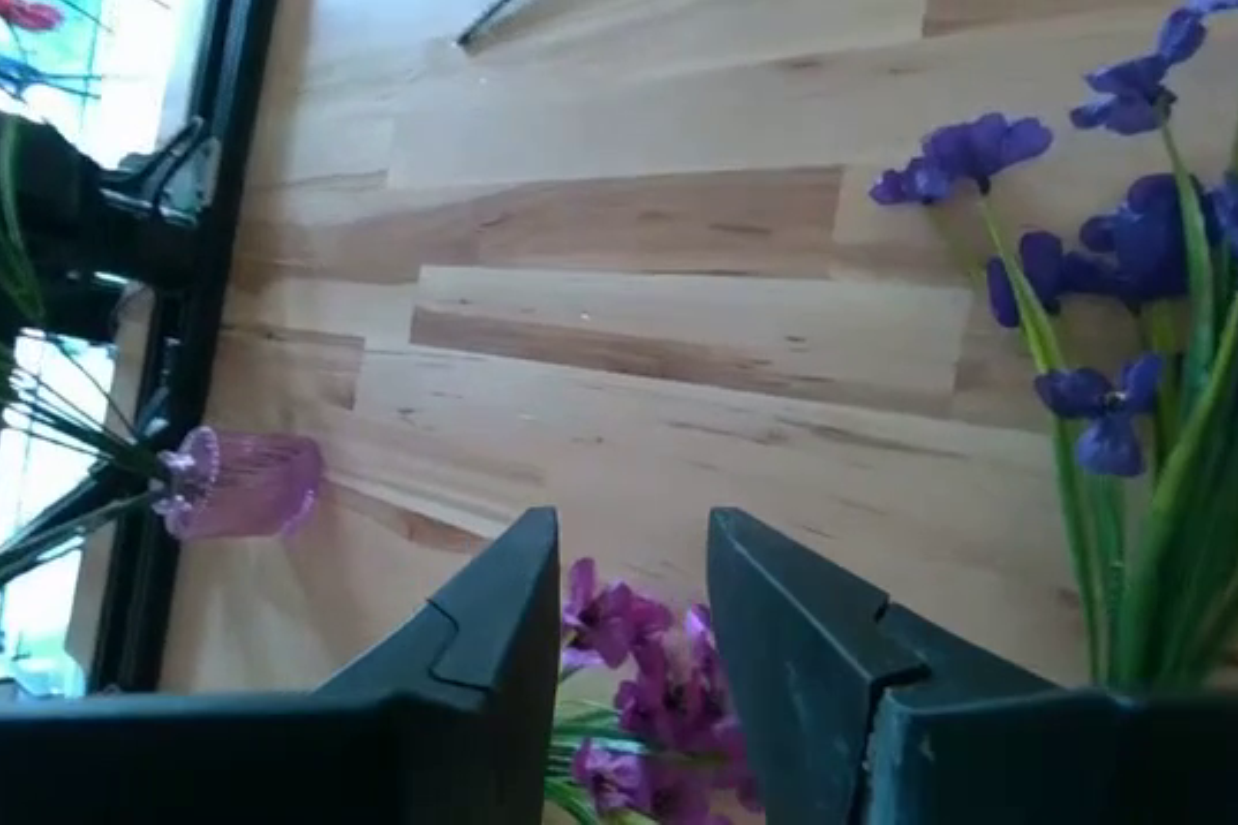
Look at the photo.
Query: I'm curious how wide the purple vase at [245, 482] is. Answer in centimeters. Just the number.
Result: 8.1
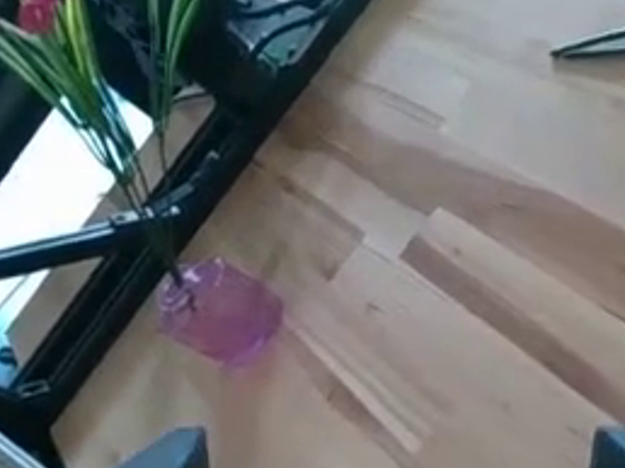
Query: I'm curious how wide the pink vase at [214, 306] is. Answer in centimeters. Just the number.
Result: 8.4
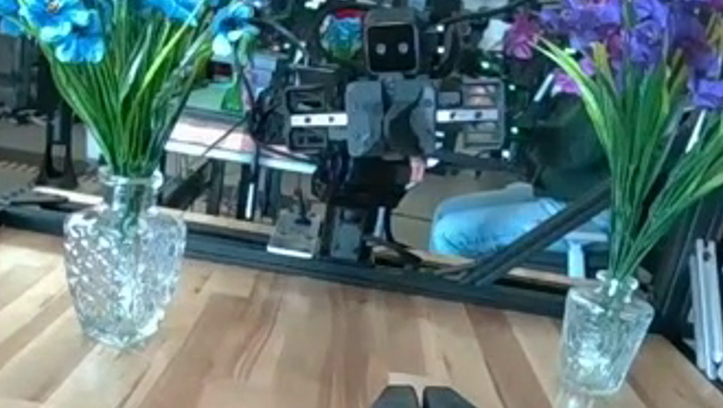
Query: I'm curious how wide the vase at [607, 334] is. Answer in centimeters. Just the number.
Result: 6.5
